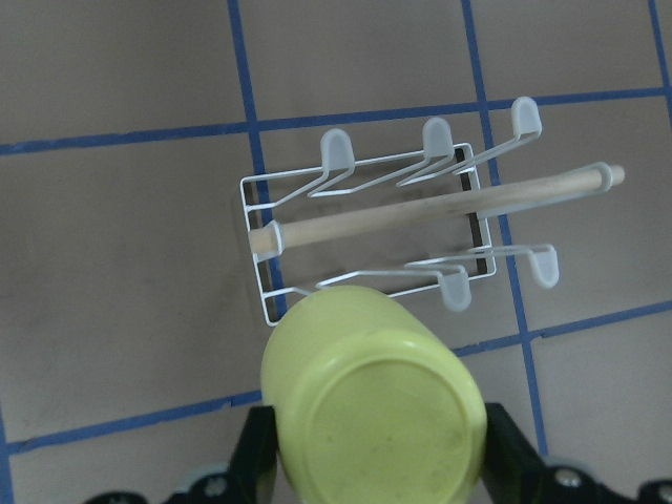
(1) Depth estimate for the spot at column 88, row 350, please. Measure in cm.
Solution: ~40.5 cm
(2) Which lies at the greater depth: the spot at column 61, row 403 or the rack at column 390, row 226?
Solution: The spot at column 61, row 403
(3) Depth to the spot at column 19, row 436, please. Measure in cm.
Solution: ~39.0 cm
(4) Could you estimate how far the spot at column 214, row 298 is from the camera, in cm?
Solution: ~43.0 cm
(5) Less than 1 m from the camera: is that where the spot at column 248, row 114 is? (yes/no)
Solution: Yes
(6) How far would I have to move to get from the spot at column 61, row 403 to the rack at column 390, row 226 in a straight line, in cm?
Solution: ~31.2 cm
